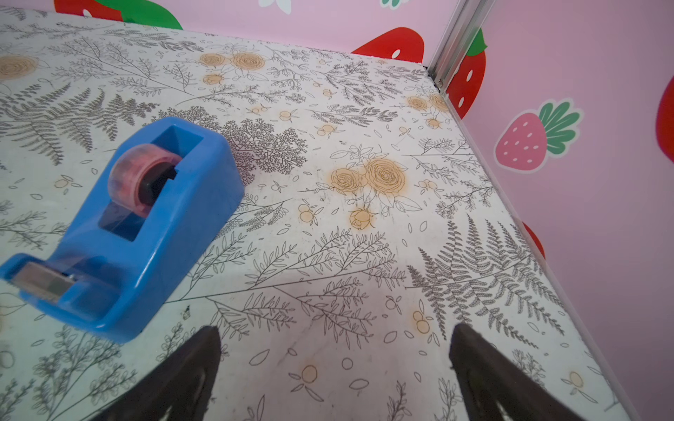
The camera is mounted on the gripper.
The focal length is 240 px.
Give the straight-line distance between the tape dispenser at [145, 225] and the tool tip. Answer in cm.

11.1 cm

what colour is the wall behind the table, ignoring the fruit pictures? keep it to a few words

light pink

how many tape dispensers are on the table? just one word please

one

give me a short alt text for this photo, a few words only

tape dispenser on a botanical-print surface

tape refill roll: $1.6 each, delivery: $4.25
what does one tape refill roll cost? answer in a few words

$1.6 each

